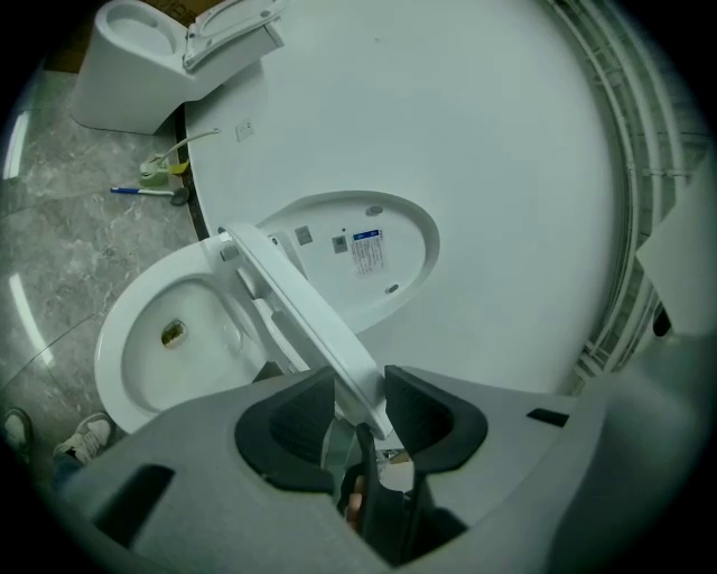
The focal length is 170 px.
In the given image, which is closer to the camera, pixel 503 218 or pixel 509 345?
pixel 503 218

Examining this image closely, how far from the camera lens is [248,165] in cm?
51.3

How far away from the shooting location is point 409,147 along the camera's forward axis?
1.417ft

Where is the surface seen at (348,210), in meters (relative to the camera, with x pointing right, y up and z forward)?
(-0.028, 0.215, 0.470)

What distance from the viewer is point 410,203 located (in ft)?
1.486

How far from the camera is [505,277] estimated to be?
0.584 metres

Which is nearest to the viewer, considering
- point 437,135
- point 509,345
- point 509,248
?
point 437,135

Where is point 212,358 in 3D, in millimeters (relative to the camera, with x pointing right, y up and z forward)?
(-471, -240, 419)

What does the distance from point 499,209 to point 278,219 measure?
75.2 centimetres

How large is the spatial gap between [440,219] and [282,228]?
50.2 cm

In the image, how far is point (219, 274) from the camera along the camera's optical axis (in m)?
0.339

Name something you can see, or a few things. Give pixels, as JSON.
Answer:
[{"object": "toilet seat", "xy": [308, 329]}, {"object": "main bowl", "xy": [145, 335]}]

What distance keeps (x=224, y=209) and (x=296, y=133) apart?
0.436 metres

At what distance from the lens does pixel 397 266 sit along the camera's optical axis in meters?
0.561

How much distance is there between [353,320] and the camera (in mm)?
571

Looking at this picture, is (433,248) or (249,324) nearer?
(249,324)

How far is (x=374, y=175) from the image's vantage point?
1.602ft

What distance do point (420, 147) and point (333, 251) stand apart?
1.425 ft
